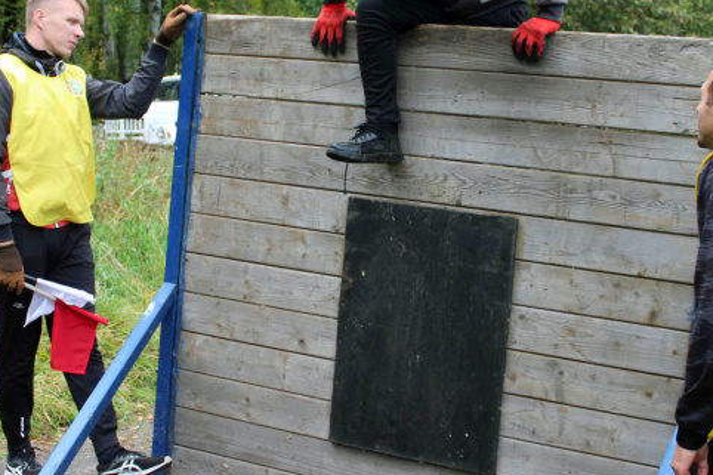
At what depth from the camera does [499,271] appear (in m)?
3.47

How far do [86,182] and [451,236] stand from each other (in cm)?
154

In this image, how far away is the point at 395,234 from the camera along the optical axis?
364 cm

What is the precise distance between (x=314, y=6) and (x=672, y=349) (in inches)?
644

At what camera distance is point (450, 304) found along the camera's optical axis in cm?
355

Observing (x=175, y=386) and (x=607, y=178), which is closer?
(x=607, y=178)

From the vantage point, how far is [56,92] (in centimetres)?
385

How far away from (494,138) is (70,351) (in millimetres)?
1889

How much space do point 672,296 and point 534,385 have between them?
0.58 m

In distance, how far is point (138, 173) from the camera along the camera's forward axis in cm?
887

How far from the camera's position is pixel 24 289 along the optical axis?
383 centimetres

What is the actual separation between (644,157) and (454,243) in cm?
74

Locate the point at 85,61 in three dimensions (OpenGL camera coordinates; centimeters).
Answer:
(-601, 390, -2110)

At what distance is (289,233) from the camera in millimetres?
3867

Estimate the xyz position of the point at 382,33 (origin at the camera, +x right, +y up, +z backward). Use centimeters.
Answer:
(9, 74, -348)

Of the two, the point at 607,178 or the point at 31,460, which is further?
the point at 31,460

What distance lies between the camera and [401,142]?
3.62 m

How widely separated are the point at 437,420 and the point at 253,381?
32.3 inches

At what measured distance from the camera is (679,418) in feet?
7.50

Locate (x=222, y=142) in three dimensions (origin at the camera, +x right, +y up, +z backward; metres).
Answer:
(-0.56, 0.40, -4.01)

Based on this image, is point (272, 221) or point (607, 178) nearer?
point (607, 178)
